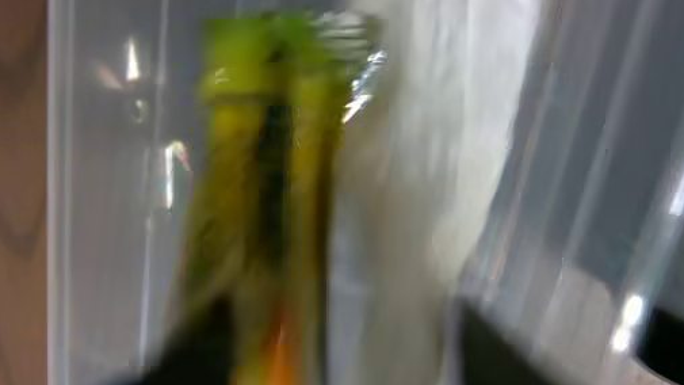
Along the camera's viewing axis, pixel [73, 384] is 10.6 in out.
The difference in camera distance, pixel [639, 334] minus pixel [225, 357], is 4.1 in.
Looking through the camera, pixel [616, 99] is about 6.3 in away.
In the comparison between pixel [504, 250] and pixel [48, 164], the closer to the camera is pixel [504, 250].
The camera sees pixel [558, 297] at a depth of 7.3 in.
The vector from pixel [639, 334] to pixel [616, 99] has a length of 3.7 in.
